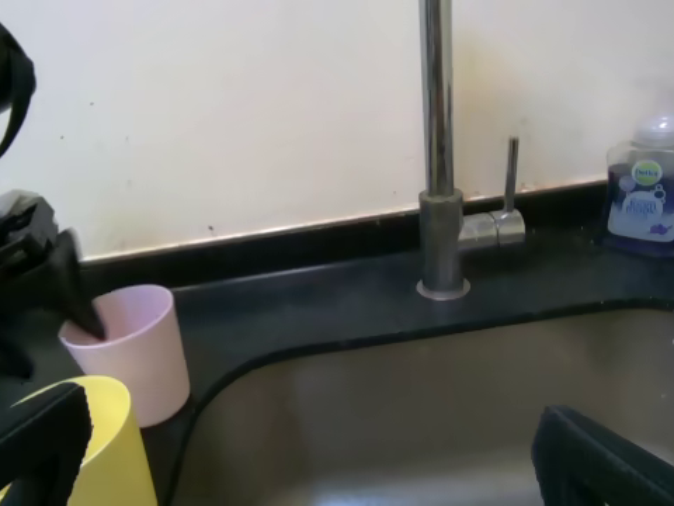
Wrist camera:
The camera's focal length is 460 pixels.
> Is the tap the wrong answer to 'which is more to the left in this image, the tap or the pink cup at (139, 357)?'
Yes.
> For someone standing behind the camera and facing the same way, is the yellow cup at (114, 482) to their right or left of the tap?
Left.
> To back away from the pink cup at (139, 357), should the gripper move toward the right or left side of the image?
Right.
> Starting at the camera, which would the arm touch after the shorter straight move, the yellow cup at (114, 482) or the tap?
The yellow cup.
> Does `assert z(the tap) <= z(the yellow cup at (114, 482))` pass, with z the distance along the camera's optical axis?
No.
